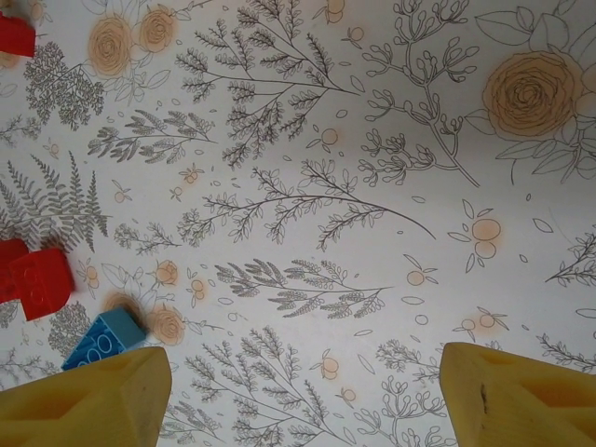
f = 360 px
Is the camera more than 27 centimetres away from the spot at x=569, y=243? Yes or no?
no
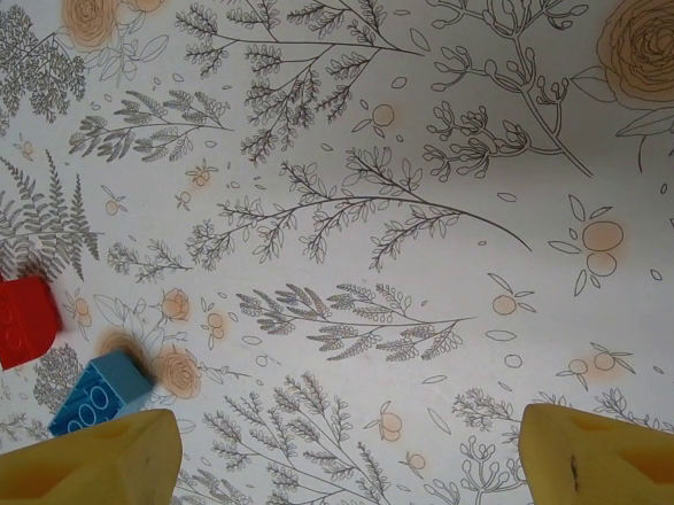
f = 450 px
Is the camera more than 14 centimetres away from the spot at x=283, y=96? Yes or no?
yes
